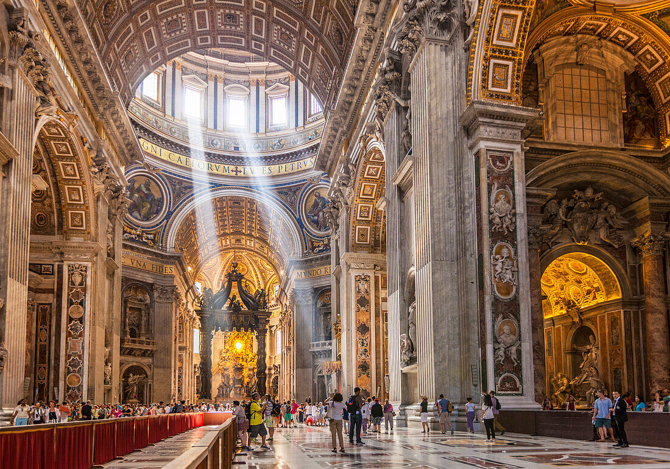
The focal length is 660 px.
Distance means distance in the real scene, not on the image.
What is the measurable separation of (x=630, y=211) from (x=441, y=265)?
6.11 m

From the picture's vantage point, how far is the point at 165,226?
1489 inches

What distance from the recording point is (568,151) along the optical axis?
14914 mm

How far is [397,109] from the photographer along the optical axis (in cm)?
1584

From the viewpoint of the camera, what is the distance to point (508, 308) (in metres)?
11.6

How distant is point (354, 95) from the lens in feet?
68.3

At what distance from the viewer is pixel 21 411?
12742 millimetres

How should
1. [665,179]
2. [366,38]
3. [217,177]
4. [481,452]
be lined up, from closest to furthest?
[481,452]
[665,179]
[366,38]
[217,177]

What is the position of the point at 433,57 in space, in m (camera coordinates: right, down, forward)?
(1.95, -3.48, 13.05)

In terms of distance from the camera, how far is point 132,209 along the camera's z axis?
3594 cm

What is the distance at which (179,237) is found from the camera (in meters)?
41.2

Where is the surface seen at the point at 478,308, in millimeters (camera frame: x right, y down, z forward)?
(2517, 1299, 11656)

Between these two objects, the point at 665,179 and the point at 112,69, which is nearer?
the point at 665,179

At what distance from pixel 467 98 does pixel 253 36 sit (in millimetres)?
15332

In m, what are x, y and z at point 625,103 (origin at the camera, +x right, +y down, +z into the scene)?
(6.80, -3.08, 15.56)

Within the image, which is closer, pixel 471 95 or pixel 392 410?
pixel 471 95

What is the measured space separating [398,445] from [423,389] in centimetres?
288

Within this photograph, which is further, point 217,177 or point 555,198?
point 217,177

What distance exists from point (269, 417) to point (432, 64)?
24.6 ft

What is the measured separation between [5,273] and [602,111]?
13.5 metres

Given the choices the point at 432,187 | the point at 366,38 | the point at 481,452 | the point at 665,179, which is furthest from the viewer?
the point at 366,38

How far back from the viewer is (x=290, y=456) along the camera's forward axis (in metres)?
8.80

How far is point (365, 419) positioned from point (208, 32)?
16787mm
